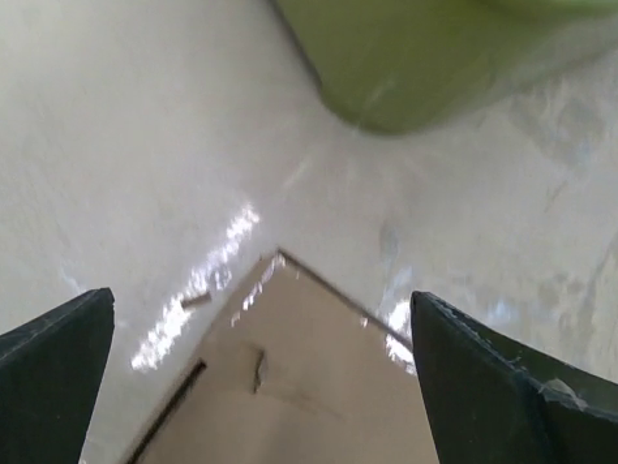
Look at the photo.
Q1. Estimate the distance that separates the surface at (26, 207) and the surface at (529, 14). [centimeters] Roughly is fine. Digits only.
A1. 27

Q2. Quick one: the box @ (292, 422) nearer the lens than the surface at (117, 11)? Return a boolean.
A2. True

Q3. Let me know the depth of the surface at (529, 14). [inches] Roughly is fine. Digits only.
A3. 8

